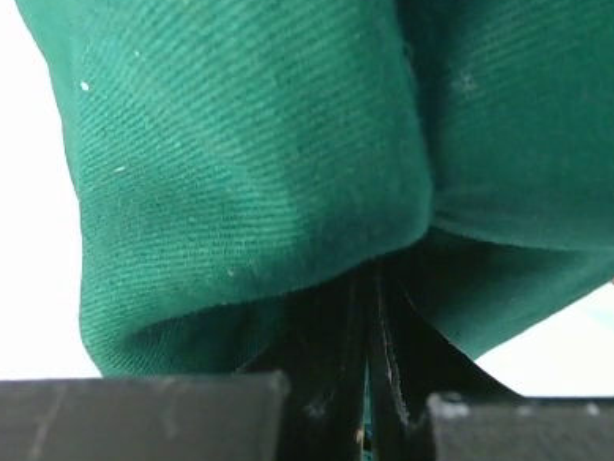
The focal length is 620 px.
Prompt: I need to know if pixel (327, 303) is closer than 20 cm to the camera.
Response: yes

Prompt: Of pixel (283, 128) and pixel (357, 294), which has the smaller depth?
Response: pixel (283, 128)

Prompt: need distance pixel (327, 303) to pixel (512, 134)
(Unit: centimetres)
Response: 5.0

